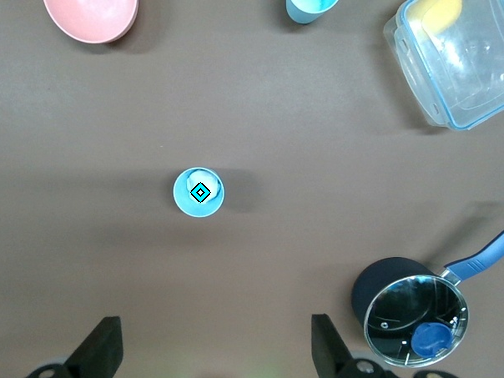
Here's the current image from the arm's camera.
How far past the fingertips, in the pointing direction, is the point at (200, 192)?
around 40.3 cm
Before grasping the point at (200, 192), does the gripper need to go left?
yes
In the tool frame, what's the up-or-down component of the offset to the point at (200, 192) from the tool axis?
up: 2.9 cm
